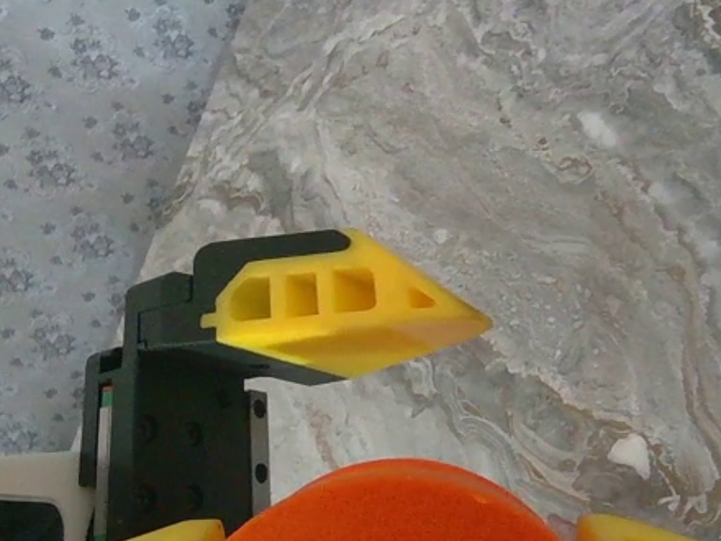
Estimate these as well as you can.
> Tell me how far into the scene point (240, 484) sits, measured from the camera.
About 179 mm
> How far from the camera would you say point (197, 148) is?
About 662 mm
> How far does the camera sit from point (690, 304)?
About 300 mm
> Pick the nearer of point (651, 500) and point (521, 5).
Point (651, 500)
> Is point (135, 217) nearer to the point the photo was taken from than point (705, 386)? Answer yes or no.
No
> Point (651, 500) to point (690, 304), how far?
About 95 mm
